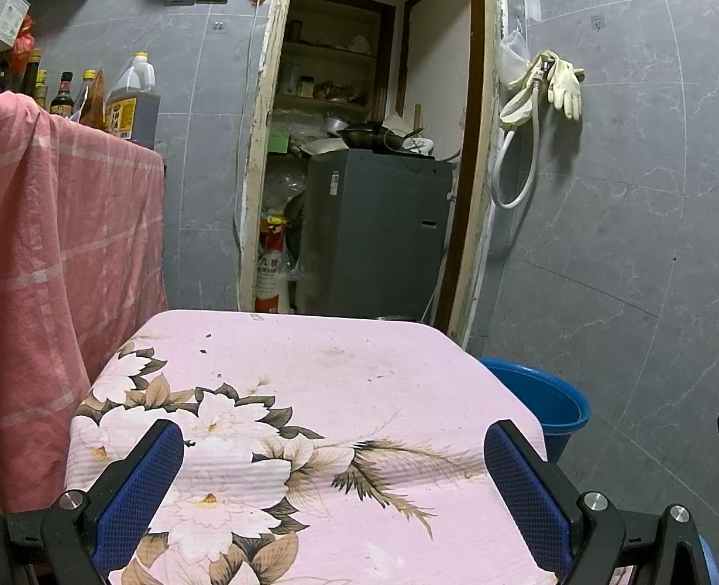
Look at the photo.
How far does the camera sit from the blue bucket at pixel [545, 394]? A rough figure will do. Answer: 0.61 meters or so.
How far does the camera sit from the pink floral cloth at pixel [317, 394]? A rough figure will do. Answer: 0.33 meters or so.
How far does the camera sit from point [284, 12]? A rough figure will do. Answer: 0.75 meters or so.
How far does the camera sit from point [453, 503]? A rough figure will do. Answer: 0.23 meters or so.
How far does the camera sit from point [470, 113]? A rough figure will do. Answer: 1.11 meters or so.
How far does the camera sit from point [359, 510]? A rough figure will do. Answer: 0.21 meters or so.
